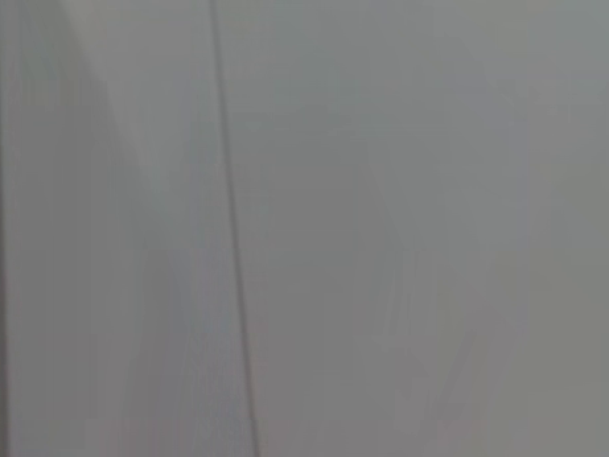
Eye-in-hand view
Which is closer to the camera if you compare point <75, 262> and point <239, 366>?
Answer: point <239, 366>
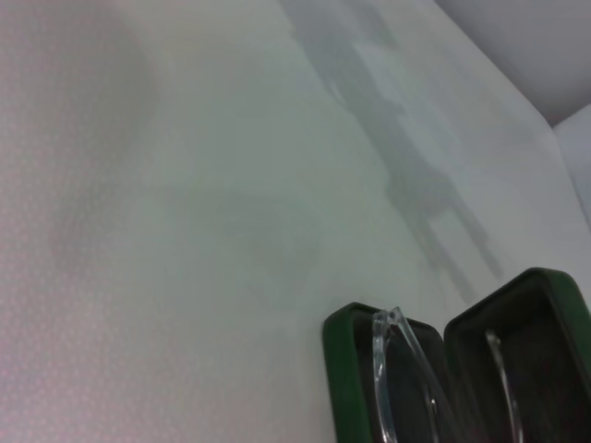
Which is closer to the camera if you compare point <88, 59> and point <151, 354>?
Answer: point <151, 354>
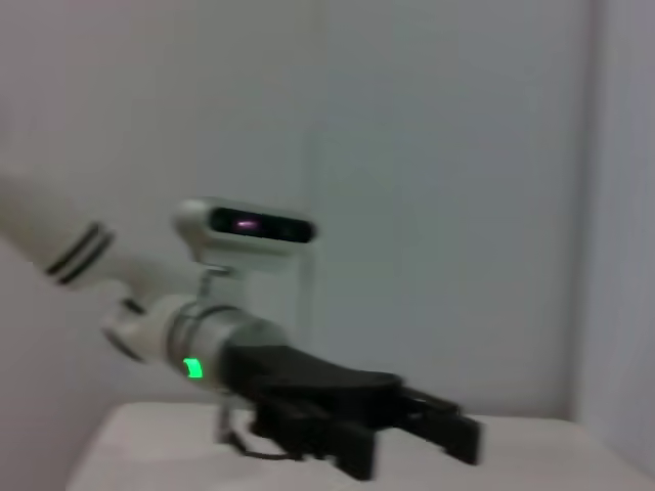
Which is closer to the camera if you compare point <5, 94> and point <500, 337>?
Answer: point <5, 94>
